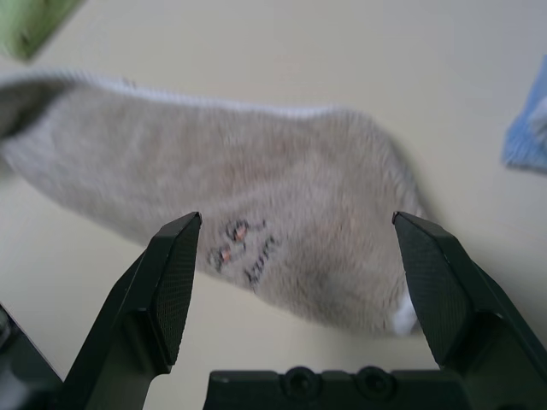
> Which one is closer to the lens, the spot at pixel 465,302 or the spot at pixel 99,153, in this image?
The spot at pixel 465,302 is closest.
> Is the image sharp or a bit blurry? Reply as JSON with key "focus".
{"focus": "a bit blurry"}
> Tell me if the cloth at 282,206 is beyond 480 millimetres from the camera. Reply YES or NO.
NO
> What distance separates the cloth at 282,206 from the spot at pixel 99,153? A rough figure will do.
Approximately 192 millimetres.
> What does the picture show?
A dark gripper is over a pale surface with a greyish-beige fuzzy cloth on it, and parts of a green item and a blue item show at the edges.
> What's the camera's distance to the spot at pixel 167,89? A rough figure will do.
Around 309 millimetres.
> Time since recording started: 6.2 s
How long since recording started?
6.2 seconds
